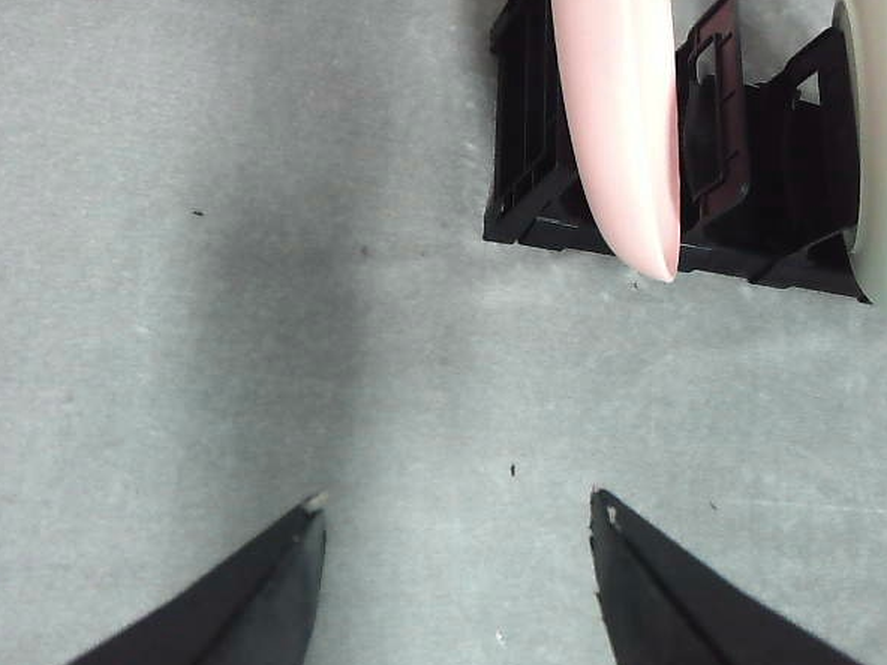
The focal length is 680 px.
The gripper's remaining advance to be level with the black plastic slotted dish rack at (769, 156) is 28.9cm.
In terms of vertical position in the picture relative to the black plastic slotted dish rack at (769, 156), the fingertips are further down.
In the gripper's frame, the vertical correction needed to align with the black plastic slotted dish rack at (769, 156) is 3.9cm up.
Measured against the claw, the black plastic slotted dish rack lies right.
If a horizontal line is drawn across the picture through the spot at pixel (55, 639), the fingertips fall above it.
